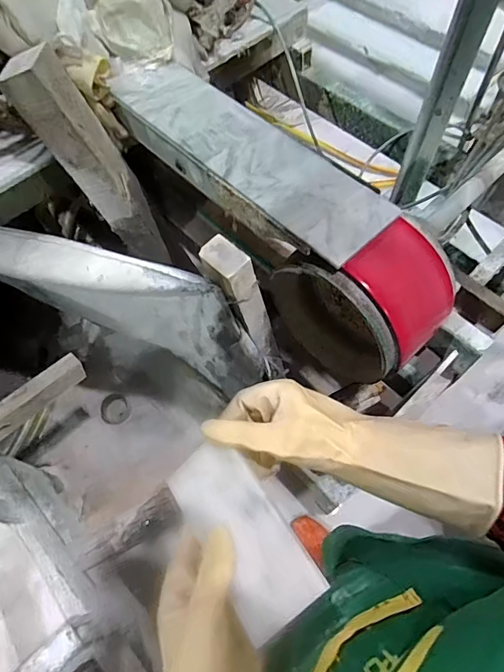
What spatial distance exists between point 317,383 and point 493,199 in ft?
2.280

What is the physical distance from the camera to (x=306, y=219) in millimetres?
666

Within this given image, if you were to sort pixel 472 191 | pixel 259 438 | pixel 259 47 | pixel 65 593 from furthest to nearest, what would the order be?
pixel 259 47
pixel 472 191
pixel 65 593
pixel 259 438

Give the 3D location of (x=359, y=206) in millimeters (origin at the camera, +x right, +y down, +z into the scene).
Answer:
(166, -200, 664)

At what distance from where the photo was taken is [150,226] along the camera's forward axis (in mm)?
960

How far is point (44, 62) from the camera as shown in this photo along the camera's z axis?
2.280 ft

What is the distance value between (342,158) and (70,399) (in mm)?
1437

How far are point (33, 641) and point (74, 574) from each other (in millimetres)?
117

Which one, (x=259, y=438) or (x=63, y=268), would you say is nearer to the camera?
(x=259, y=438)

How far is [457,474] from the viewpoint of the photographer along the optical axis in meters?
0.327

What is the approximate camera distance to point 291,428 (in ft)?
1.185

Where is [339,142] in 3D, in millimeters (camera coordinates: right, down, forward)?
(391, -859, 1908)

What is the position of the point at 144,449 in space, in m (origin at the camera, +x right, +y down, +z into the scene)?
(-0.318, 0.336, 1.264)

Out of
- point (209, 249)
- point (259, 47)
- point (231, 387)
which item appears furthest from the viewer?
point (259, 47)

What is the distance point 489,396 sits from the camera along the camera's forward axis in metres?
1.310

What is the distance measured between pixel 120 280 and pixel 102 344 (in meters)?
0.647

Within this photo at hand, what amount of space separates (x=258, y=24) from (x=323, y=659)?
1217 millimetres

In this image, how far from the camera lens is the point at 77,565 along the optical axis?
847 mm

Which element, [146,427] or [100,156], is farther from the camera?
[146,427]

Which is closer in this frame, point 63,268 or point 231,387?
point 63,268

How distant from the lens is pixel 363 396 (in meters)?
0.906

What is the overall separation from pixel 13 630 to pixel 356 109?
1434 mm

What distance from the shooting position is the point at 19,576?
2.489 feet
